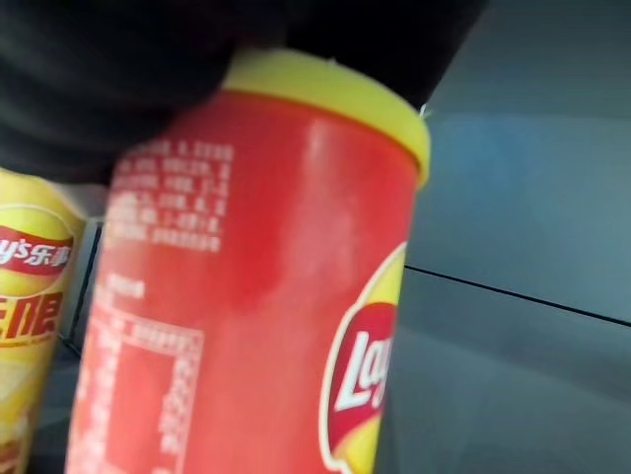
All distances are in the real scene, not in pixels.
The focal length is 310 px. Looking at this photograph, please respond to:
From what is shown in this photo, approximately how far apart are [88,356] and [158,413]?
0.02 m

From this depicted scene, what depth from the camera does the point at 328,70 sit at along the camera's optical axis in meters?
0.05

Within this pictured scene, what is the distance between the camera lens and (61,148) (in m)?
0.05

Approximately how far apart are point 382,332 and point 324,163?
3.8cm

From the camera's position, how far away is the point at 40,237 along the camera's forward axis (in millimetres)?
158

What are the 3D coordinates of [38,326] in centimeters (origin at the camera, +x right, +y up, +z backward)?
(-14.0, -4.0, -16.7)

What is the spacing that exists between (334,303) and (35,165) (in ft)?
0.20

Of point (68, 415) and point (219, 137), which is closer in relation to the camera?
point (219, 137)

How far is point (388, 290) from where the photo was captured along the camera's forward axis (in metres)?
0.07

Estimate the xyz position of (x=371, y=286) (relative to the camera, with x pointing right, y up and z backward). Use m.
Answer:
(0.014, -0.007, -0.063)

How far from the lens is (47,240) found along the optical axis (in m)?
0.16

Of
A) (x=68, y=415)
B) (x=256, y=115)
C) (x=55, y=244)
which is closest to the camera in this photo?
(x=256, y=115)

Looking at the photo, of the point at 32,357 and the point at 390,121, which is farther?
the point at 32,357

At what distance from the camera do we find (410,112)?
62mm

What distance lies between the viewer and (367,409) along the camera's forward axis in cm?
6.6

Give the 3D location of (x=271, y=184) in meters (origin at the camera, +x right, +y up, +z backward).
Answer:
(-0.005, 0.011, -0.052)

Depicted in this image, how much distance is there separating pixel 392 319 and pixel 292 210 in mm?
37

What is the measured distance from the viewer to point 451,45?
0.211ft

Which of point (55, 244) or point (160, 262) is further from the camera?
point (55, 244)

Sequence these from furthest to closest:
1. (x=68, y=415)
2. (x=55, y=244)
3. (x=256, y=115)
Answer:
(x=68, y=415) > (x=55, y=244) > (x=256, y=115)

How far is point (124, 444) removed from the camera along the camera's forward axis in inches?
2.16

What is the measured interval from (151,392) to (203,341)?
0.01m

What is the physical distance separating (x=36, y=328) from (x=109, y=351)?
0.15m
